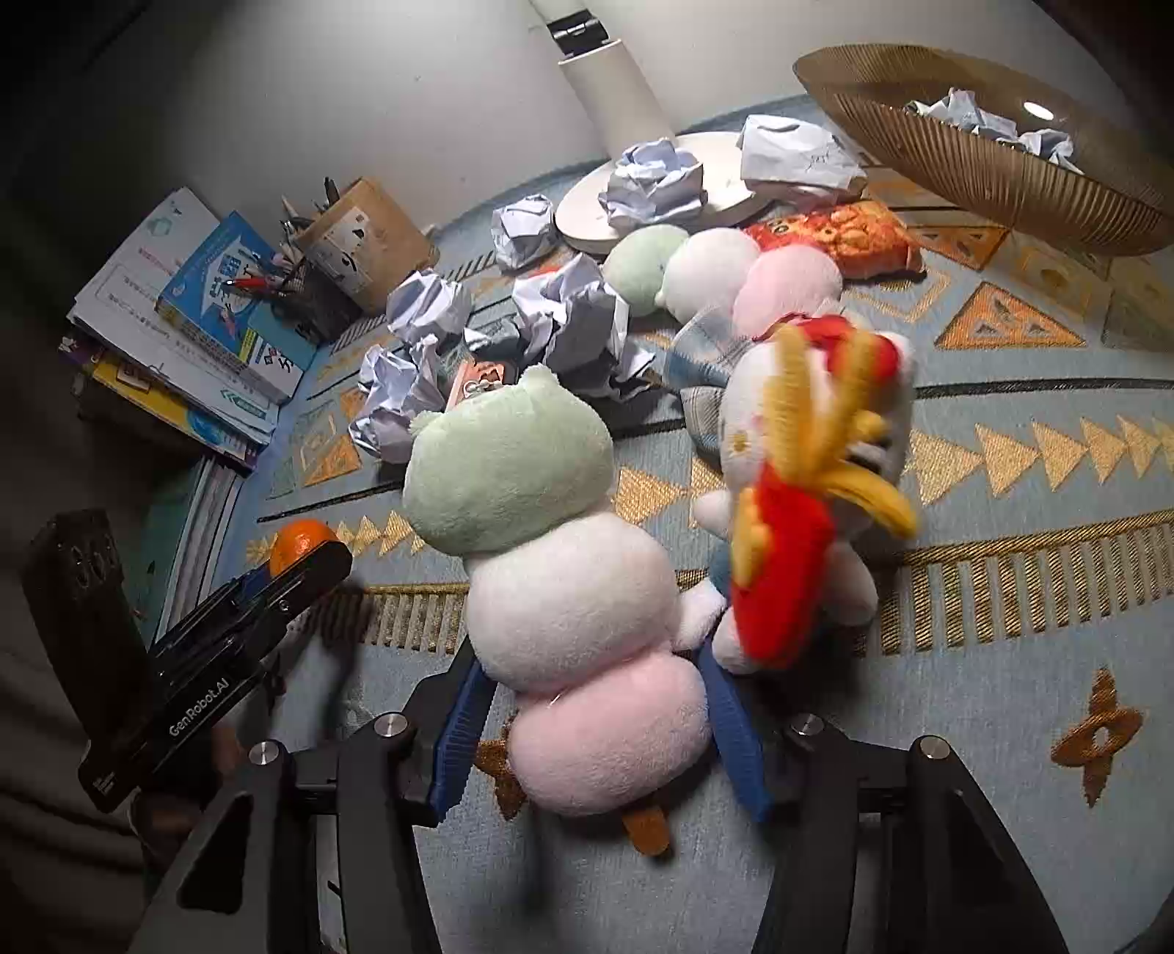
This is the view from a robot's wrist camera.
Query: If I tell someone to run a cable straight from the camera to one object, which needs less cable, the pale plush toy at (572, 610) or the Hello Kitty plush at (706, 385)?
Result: the pale plush toy
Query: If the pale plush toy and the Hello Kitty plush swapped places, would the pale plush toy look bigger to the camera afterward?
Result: no
